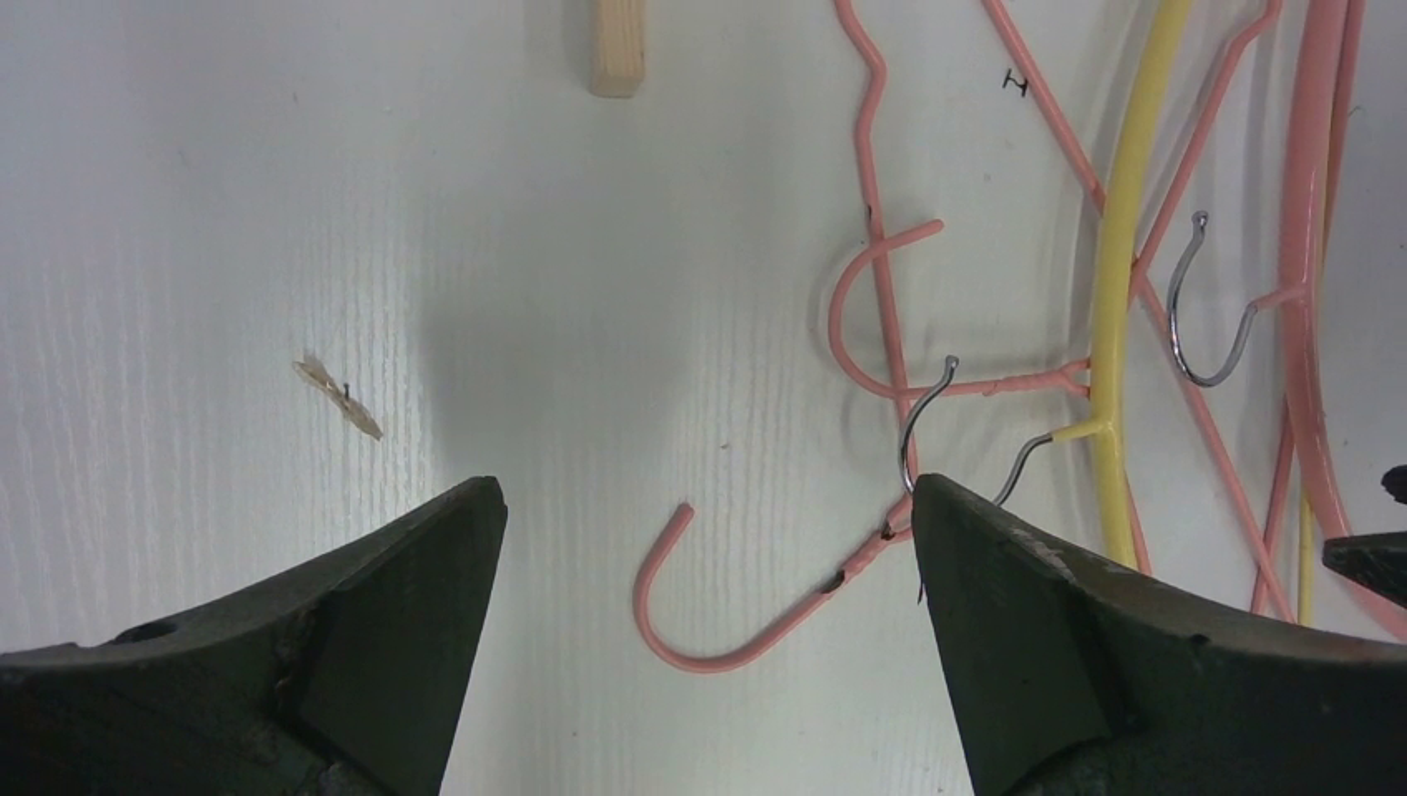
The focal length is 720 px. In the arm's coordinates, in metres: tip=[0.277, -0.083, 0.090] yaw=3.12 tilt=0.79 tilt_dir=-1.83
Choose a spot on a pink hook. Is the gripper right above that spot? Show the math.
Pink hook: pixel (707, 664)
Going straight down, the gripper lands at: (646, 427)
Error right in the picture ≈ 0.021 m
Error up in the picture ≈ -0.085 m
Picture right, in the arm's axes = (cos(yaw), sin(yaw)) = (cos(3.12), sin(3.12)) = (-1.000, 0.022)
Picture up, in the arm's axes = (-sin(yaw), cos(yaw)) = (-0.022, -1.000)
Move = error right * picture right + error up * picture up = 0.021 * (-1.000, 0.022) + (-0.085) * (-0.022, -1.000) = (-0.019, 0.085) m
Goal = tip + move = (0.277, -0.083) + (-0.019, 0.085) = (0.258, 0.002) m
Distance to move = sqrt((-0.019)^2 + 0.085^2) = 0.087 m
Lined up (within 0.02 m)? 0.087 >= 0.02, so no
